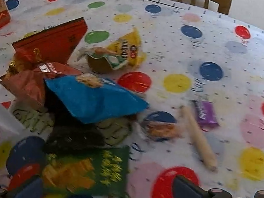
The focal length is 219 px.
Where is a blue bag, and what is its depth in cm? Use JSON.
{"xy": [92, 97], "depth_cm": 18.0}
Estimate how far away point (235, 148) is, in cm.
20.5
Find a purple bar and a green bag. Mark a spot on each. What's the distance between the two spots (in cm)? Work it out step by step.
Purple bar: pixel (206, 110), depth ~ 23.4 cm
Green bag: pixel (86, 169), depth ~ 19.0 cm
Offset across the image ~ 14.4 cm
Depth offset = 23.4 - 19.0 = 4.4 cm
Total distance = sqrt(offset across the image**2 + depth offset**2) = sqrt(14.4**2 + 4.4**2) = 15.1 cm
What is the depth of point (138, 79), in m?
0.282
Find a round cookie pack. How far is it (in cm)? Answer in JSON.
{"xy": [159, 126], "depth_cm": 21.3}
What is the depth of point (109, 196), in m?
0.184
